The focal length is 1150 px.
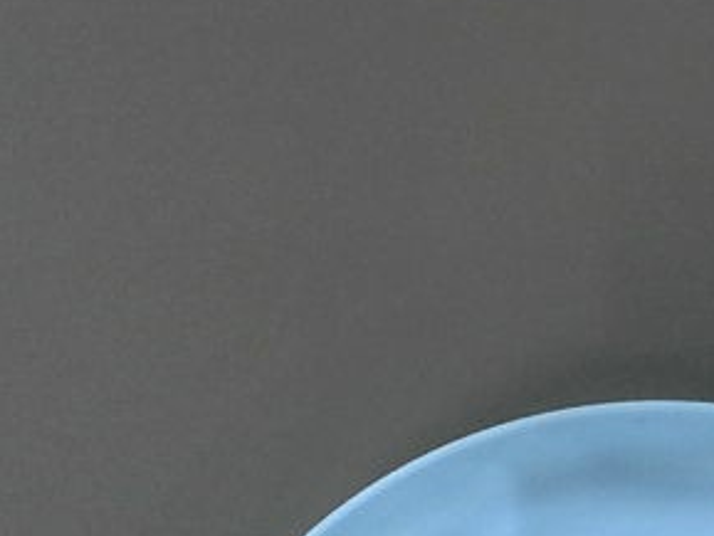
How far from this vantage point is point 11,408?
0.23m

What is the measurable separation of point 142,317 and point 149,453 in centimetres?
2.7

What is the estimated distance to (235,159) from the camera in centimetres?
22.8

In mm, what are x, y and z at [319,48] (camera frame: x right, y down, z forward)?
(-7, -44, 229)

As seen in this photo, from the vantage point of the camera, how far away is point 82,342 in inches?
8.97

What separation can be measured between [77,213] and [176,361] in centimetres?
3.6

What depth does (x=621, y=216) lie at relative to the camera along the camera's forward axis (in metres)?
0.22

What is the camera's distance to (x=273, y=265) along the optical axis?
0.23 metres

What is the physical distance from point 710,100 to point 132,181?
11.4 cm

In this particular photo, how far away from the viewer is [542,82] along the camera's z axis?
222 mm

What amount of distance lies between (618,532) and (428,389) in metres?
0.04

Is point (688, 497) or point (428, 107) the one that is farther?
point (428, 107)

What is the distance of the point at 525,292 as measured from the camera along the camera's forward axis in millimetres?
219

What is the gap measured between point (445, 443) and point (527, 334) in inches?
1.02

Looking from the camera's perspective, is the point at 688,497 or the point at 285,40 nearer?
the point at 688,497

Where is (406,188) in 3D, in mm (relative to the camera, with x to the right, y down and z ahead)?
(10, -15, 224)

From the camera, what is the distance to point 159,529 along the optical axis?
222mm

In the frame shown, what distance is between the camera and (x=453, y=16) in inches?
8.90

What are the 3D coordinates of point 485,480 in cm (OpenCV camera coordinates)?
(2.3, 3.8, 20.3)

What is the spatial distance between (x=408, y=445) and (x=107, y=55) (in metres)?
0.10

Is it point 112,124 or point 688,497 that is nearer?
point 688,497
